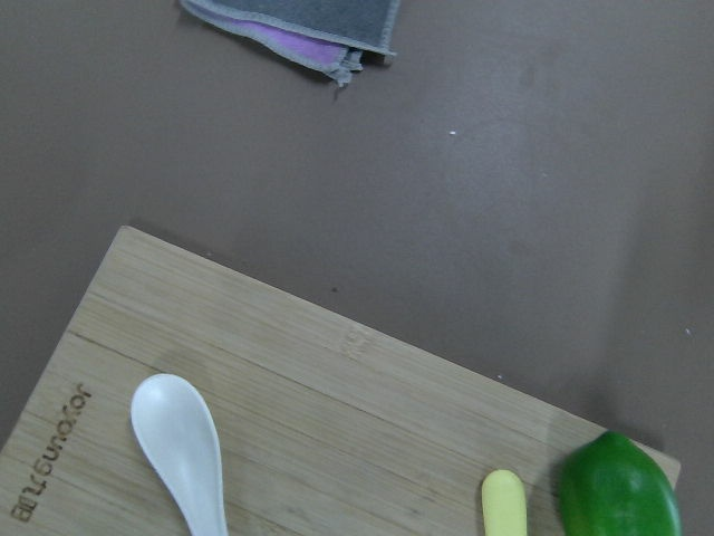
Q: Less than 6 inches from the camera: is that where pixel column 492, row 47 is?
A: nope
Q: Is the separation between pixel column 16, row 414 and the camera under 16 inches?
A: yep
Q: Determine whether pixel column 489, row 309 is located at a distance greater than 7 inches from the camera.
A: yep
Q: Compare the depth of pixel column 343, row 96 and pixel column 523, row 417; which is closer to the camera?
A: pixel column 523, row 417
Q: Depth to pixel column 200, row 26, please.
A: approx. 12.8 inches
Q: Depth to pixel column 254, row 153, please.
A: approx. 12.3 inches
